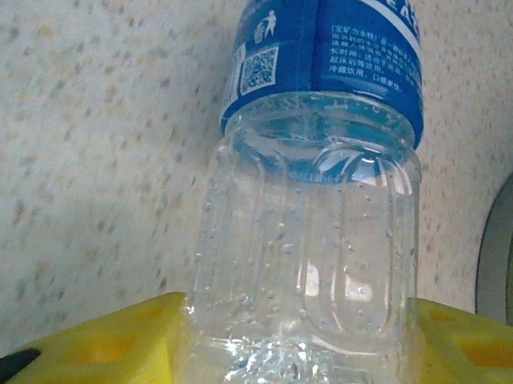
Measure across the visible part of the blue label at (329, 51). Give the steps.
Real span ~ 5.4 cm
Edge pixels: (235, 43), (420, 60)
Apparent span = sqrt((420 - 235)**2 + (60 - 43)**2) = 186 px
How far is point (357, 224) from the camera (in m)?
0.078
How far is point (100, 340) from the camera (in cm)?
7.1
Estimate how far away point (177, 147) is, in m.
0.131
